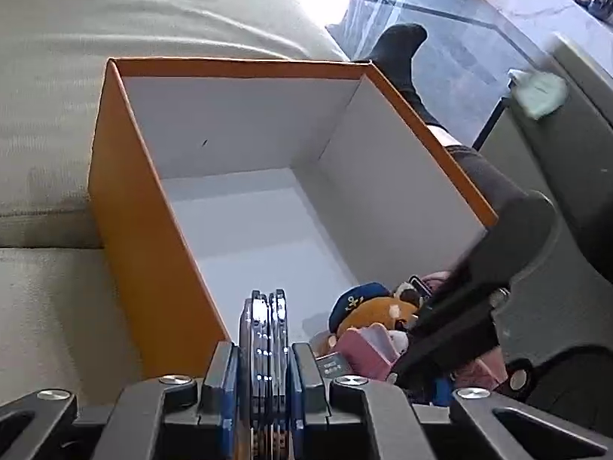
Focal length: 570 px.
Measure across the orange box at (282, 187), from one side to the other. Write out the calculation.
Actual size ≈ 17.8 cm
Edges: (240, 60), (327, 319)
Size in pixels = √((327 − 240)² + (319 − 60)²) = 273 px
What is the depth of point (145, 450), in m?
0.075
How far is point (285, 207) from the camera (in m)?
0.426
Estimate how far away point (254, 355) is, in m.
0.121
